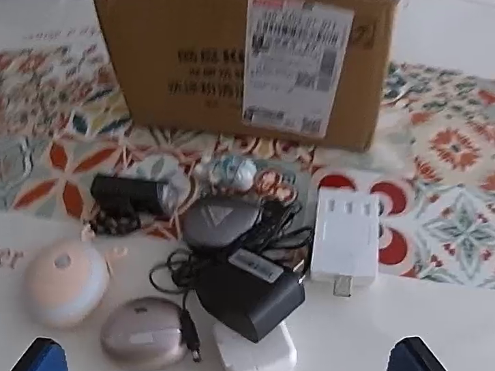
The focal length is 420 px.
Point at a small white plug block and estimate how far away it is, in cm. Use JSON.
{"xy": [258, 357], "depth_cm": 24.3}
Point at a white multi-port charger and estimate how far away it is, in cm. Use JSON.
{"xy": [346, 238], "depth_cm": 29.9}
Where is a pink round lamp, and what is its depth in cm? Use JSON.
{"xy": [67, 280], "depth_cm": 28.4}
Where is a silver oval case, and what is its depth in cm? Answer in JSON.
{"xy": [145, 333], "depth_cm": 25.9}
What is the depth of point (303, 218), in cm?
33.3
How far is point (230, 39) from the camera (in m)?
0.300
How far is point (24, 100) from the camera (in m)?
0.483
